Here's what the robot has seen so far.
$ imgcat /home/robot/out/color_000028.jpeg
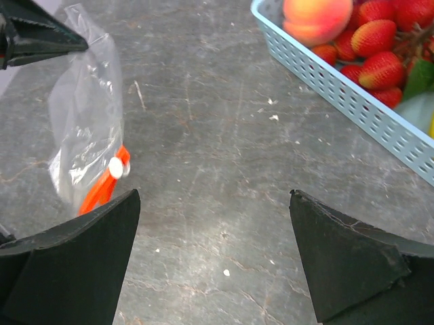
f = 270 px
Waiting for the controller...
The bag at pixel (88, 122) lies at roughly 10.2 in from the camera.
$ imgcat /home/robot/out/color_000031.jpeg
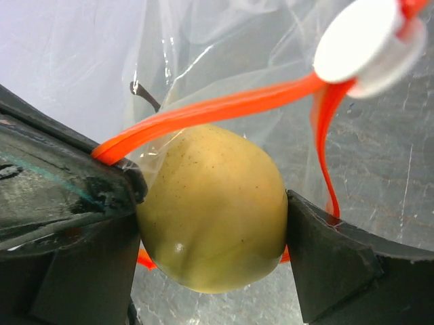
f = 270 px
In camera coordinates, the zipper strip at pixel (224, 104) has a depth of 2.8 in.
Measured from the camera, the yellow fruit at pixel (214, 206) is 4.1 in away.
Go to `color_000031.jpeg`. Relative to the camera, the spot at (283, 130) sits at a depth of 12.8 in.
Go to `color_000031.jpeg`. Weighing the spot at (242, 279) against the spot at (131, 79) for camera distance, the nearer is the spot at (242, 279).
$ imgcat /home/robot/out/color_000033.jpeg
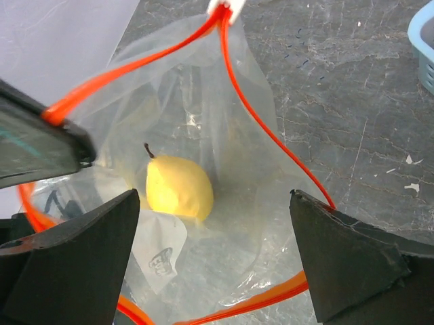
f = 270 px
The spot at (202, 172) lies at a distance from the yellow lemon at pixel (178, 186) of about 1.5 in.
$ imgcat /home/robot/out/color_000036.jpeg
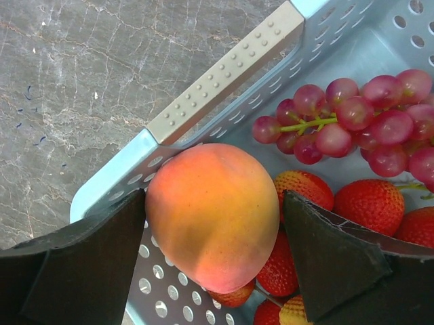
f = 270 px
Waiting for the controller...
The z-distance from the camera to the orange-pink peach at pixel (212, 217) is 4.3 in.
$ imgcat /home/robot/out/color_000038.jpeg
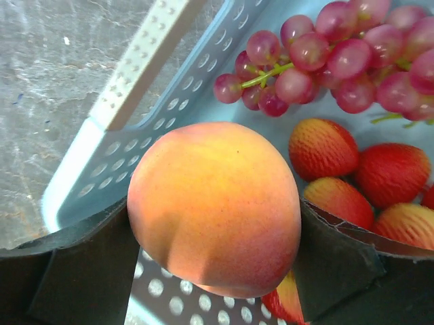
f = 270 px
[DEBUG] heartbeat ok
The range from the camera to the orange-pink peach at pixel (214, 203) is 3.6 in.
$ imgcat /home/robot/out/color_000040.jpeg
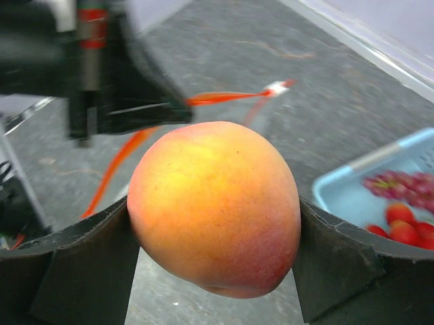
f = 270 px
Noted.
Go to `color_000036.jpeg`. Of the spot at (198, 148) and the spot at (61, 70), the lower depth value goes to the spot at (198, 148).
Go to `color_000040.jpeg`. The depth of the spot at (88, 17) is 5.2 in.
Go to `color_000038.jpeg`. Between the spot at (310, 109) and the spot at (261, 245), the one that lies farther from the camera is the spot at (310, 109).
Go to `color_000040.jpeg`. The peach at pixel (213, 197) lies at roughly 3.7 in from the camera.
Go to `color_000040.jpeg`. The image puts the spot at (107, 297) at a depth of 3.7 in.
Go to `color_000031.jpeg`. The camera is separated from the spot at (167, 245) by 4.2 in.
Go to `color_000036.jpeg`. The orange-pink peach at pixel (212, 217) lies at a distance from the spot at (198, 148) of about 1.3 in.
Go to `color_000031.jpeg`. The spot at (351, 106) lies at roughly 10.7 in from the camera.
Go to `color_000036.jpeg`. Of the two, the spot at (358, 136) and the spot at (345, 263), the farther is the spot at (358, 136).
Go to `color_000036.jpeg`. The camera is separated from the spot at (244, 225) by 4.4 in.
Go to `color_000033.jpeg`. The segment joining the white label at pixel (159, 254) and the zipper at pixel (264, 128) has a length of 9.5 in.
